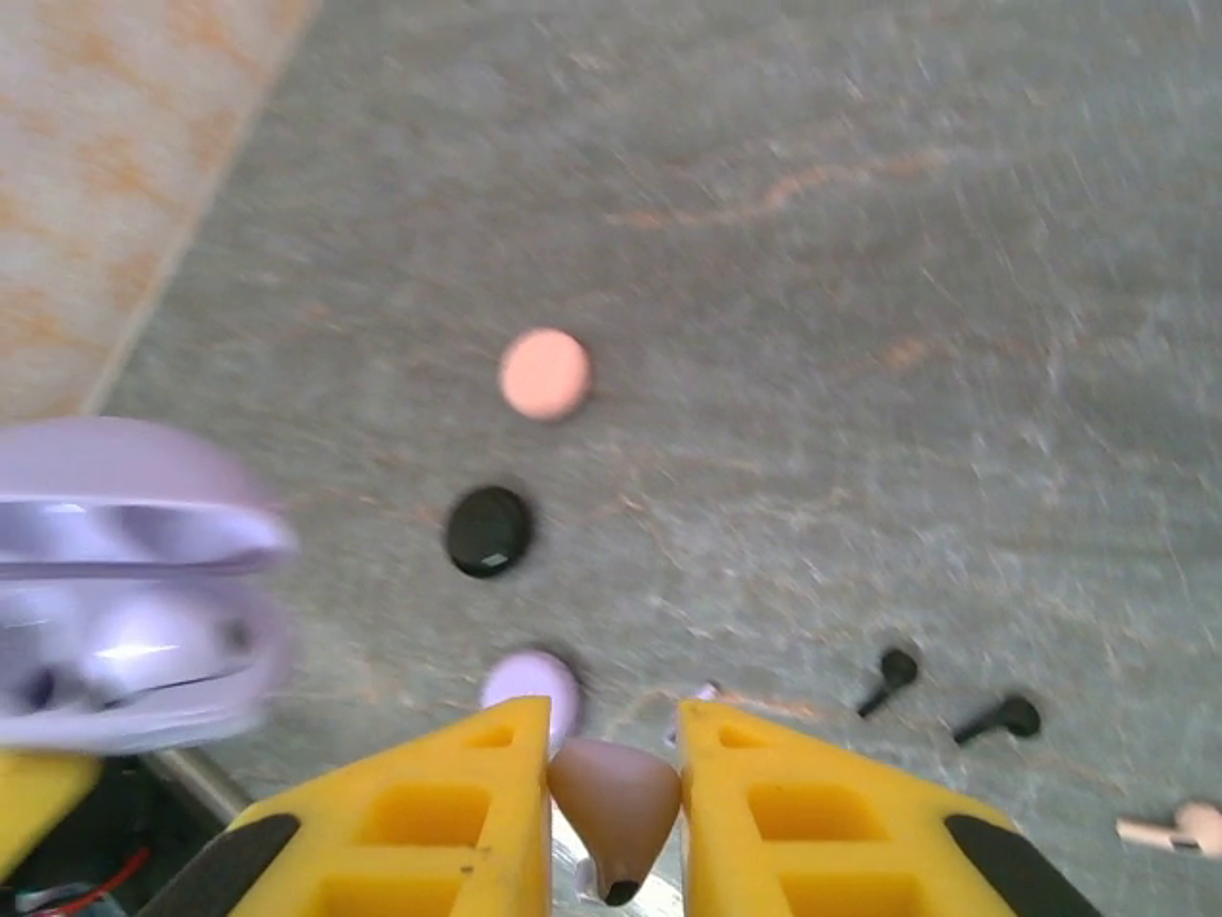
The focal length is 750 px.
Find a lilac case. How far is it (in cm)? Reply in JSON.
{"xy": [128, 516], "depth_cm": 9.7}
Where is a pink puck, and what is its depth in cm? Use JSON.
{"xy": [545, 367], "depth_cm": 39.8}
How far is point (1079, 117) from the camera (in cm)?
34.3
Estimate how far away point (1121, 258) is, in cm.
32.1
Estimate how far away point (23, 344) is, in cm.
59.6
